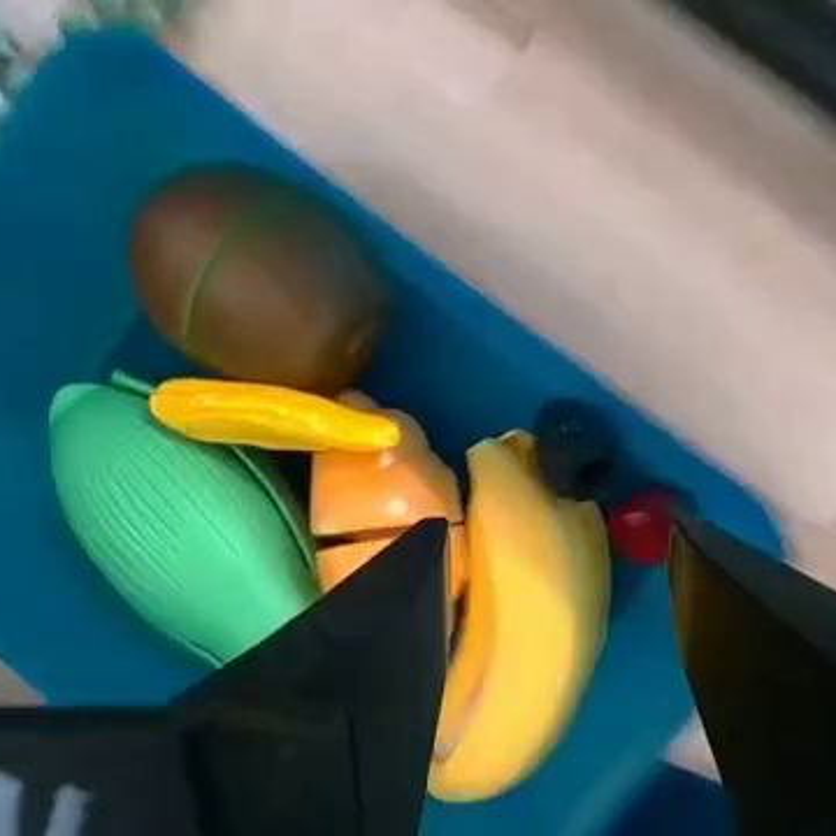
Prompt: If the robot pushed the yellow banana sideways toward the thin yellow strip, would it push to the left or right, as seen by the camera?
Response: left

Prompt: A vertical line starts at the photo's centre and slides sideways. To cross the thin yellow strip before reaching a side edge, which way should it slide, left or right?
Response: left

